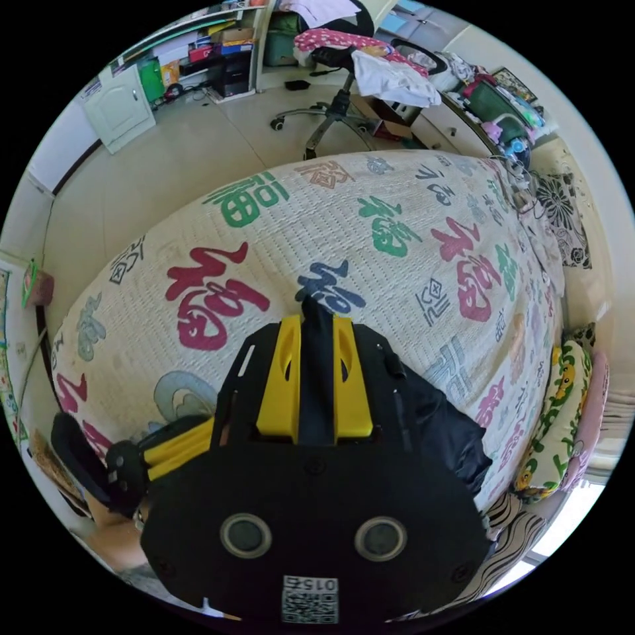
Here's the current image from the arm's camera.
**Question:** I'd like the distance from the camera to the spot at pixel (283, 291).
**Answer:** 18.2 centimeters

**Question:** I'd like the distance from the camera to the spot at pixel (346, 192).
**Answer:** 20.6 centimeters

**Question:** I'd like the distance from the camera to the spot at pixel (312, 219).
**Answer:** 19.3 centimeters

